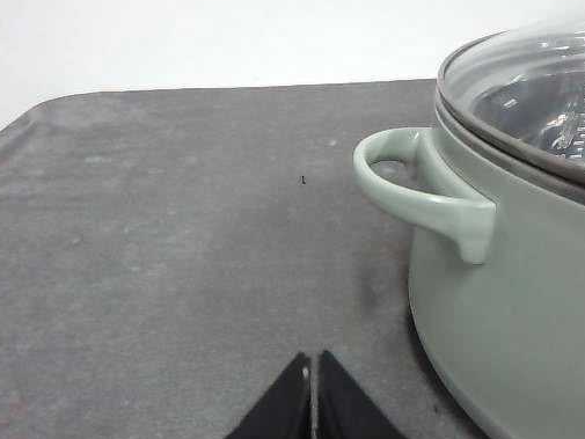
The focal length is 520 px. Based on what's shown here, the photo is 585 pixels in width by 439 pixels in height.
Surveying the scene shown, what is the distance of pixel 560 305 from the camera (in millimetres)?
162

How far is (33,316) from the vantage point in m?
0.34

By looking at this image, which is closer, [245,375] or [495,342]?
[495,342]

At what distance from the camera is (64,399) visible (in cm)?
28.0

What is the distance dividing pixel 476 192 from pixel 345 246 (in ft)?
0.68

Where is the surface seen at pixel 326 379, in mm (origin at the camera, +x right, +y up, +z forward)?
(7, -34, 112)

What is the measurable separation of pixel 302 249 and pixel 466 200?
0.712ft

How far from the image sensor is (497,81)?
0.28 meters

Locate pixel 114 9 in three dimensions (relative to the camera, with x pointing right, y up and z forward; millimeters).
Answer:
(-225, 265, 693)

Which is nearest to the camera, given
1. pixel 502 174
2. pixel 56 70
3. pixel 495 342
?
pixel 502 174

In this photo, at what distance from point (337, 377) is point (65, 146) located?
550 mm

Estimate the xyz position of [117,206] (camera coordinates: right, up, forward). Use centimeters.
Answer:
(-14.9, 1.1, 46.1)

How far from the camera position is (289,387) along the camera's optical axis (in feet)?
0.35

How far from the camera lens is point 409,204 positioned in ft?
0.60

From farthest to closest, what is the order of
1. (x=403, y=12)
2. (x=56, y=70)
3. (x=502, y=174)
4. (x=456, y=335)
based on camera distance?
(x=56, y=70), (x=403, y=12), (x=456, y=335), (x=502, y=174)

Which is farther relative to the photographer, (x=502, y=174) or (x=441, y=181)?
(x=441, y=181)

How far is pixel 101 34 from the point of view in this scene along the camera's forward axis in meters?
0.71

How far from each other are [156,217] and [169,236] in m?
0.04

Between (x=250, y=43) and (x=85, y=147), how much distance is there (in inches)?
10.24

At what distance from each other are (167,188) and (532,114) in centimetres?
31.5

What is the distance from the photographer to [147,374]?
29.1 cm

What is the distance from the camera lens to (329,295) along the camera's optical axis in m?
0.34
